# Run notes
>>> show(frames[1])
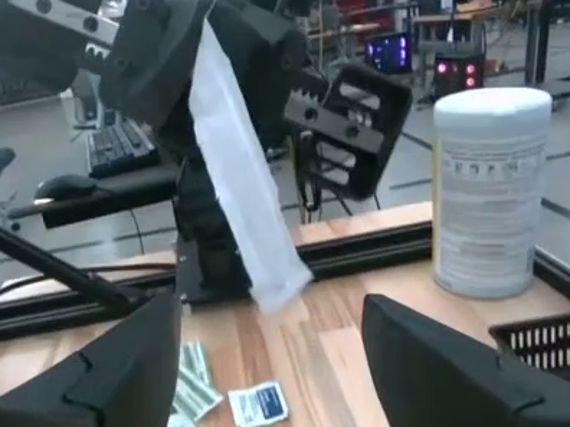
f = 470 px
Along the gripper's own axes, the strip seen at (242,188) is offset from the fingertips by 0.7 cm left, 2.2 cm up and 3.0 cm forward.
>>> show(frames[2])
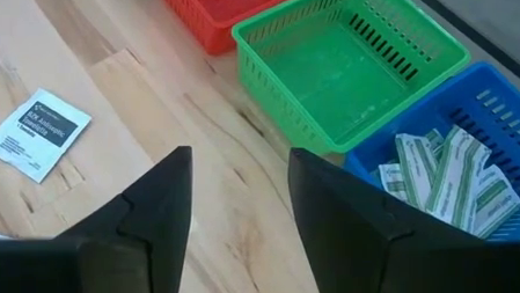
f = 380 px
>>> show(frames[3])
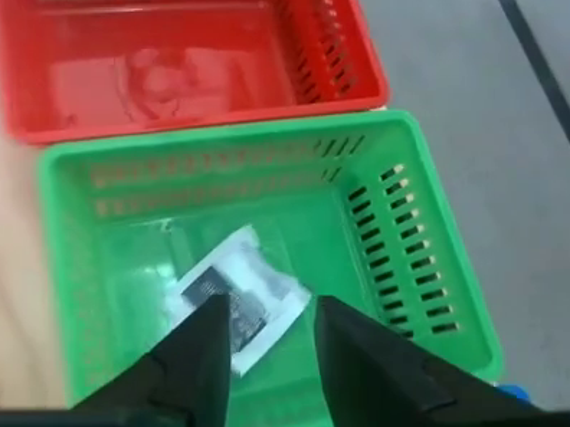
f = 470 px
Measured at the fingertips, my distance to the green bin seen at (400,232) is 12.0 cm.
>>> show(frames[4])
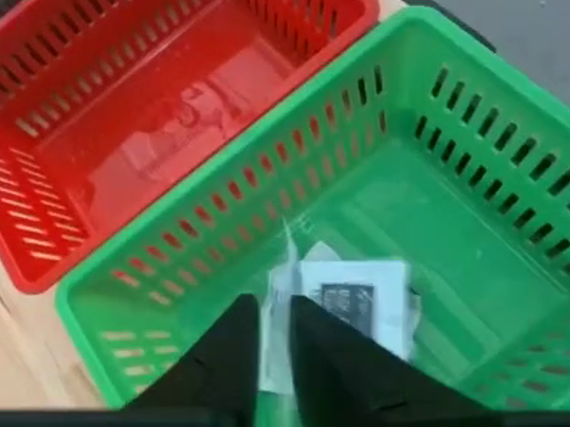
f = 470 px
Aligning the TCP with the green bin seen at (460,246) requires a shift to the right.
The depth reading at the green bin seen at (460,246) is 17.3 cm.
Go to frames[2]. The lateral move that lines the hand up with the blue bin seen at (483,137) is 21.0 cm right.
